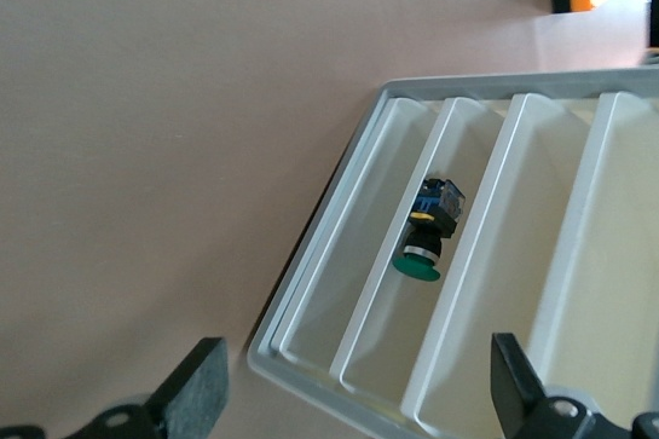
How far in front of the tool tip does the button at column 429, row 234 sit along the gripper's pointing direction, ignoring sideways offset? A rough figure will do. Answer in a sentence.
Looking down the gripper's axis, the fingertips are behind the button at column 429, row 234 by 20 centimeters.
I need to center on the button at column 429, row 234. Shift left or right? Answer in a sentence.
To bring the tool in line with the button at column 429, row 234, nudge it right.
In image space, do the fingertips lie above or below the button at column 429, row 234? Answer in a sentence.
The fingertips appear below the button at column 429, row 234 in the picture.
